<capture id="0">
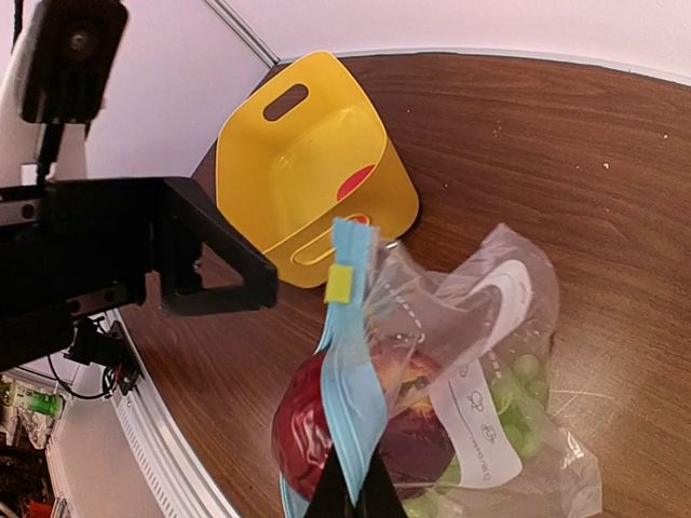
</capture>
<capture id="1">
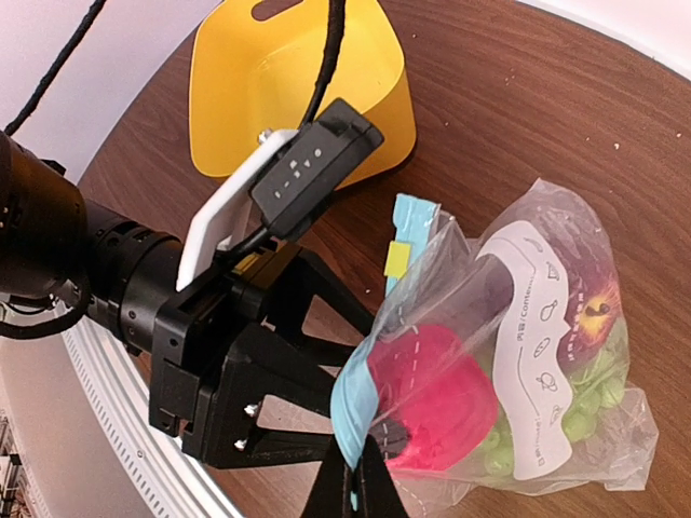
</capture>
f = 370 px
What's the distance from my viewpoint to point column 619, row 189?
I'd estimate 10.9 inches.

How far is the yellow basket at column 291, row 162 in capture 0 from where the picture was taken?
Looks like 22.2 inches.

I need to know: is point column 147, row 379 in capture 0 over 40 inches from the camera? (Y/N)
N

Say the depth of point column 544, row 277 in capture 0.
Looks like 11.8 inches.

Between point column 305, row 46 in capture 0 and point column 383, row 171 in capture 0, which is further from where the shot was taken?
Point column 305, row 46 in capture 0 sits farther back.

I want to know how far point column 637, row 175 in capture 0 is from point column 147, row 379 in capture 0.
About 29.8 inches.

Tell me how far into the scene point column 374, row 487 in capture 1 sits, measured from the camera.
Its depth is about 2.6 inches.

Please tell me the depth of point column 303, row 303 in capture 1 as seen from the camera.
About 7.3 inches from the camera.

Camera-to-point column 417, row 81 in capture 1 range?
Around 15.2 inches.

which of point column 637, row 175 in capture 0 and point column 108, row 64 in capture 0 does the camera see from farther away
Point column 637, row 175 in capture 0 is further away.

